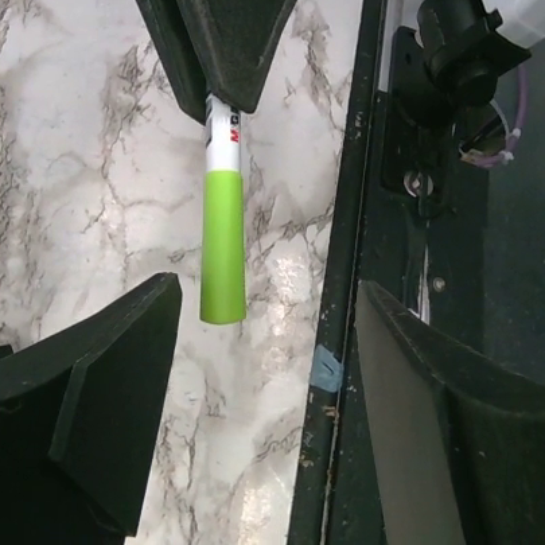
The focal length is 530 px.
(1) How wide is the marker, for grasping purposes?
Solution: 0.011m
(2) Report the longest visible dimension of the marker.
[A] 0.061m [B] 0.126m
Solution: [A]
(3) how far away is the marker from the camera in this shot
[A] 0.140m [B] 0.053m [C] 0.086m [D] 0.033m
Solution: [A]
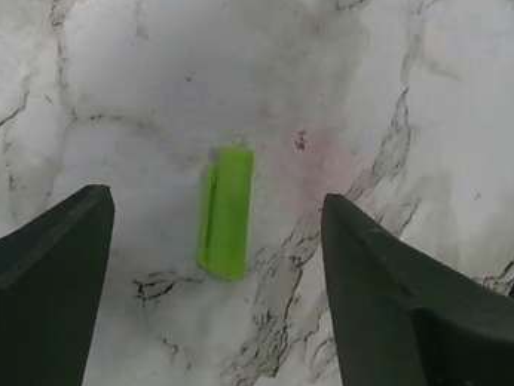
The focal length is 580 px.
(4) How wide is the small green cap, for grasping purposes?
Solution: 0.016m
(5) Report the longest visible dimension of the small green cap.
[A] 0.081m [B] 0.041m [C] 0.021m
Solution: [B]
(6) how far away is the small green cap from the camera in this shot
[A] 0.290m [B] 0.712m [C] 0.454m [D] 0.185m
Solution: [D]
